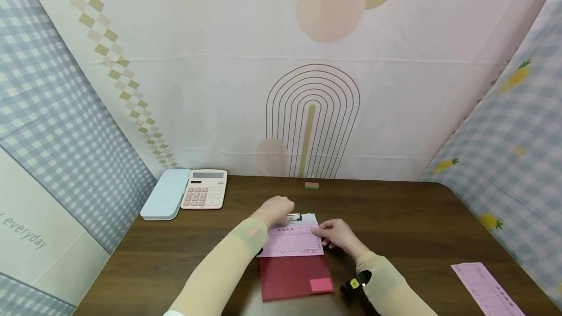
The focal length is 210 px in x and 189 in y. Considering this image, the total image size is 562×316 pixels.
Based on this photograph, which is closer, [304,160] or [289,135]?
[289,135]

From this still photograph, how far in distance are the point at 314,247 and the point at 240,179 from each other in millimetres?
331

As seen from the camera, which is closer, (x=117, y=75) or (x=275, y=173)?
(x=117, y=75)

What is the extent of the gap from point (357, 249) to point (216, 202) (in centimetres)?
40.2

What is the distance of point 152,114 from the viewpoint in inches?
20.93

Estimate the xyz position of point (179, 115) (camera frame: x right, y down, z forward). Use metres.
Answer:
(-0.270, -0.129, 0.565)

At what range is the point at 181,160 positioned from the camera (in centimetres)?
68.7

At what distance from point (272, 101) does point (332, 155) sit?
0.269 metres

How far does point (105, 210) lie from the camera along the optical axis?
0.518m

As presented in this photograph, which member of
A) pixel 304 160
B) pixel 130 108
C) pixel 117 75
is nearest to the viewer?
pixel 117 75

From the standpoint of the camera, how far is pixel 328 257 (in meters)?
0.512

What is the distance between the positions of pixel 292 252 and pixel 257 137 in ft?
1.160

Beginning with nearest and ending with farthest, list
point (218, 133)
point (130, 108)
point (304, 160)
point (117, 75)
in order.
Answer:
point (117, 75)
point (130, 108)
point (218, 133)
point (304, 160)

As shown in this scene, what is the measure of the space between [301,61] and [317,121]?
180 millimetres

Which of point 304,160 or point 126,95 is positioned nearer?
point 126,95

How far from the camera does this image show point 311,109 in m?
0.554

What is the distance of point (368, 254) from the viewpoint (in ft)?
1.368

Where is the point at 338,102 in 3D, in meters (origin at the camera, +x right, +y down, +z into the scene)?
(0.152, -0.159, 0.534)

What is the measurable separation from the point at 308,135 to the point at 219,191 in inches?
13.02

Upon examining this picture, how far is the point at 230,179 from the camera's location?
0.701m

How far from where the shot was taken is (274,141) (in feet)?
2.056

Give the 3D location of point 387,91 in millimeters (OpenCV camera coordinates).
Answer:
(266, -181, 515)

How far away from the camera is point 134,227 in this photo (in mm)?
553
